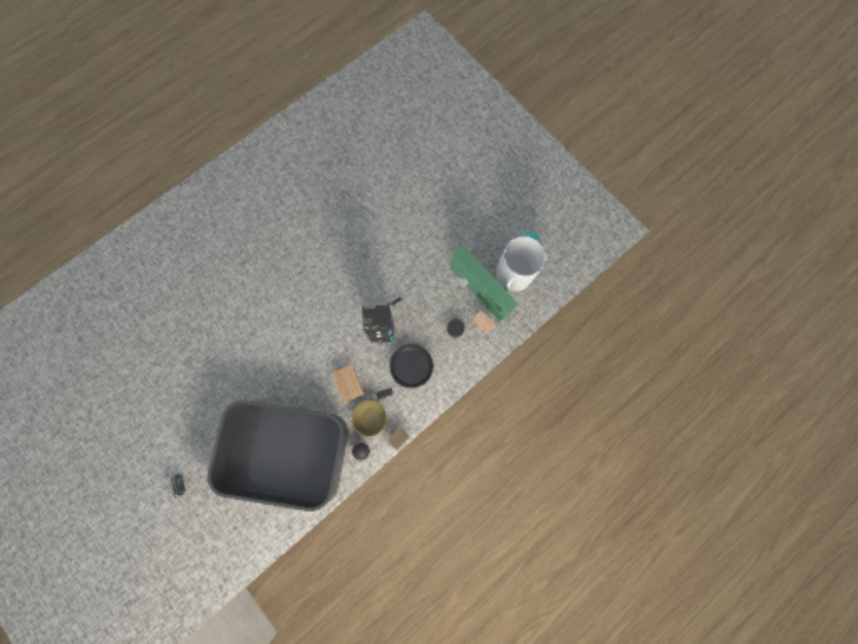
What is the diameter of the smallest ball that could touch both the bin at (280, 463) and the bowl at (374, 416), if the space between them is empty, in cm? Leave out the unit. 1.8
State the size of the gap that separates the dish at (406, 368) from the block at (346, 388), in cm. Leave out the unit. 7.9
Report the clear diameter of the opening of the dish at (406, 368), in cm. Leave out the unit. 10.8
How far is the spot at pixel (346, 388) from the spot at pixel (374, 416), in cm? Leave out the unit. 10.0
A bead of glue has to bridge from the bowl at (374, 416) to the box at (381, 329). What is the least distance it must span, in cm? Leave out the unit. 14.6
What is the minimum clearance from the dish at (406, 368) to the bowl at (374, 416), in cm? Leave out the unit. 6.5
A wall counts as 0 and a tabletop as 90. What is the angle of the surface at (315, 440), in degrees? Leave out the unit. 90
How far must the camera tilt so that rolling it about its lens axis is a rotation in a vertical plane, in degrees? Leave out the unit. 78
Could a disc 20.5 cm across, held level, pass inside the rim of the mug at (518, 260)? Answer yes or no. No.
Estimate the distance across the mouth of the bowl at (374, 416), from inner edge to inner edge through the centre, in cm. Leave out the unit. 8.2
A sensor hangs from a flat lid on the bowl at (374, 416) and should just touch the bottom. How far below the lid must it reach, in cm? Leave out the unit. 3.0
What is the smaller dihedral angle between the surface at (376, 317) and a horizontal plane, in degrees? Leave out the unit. 0
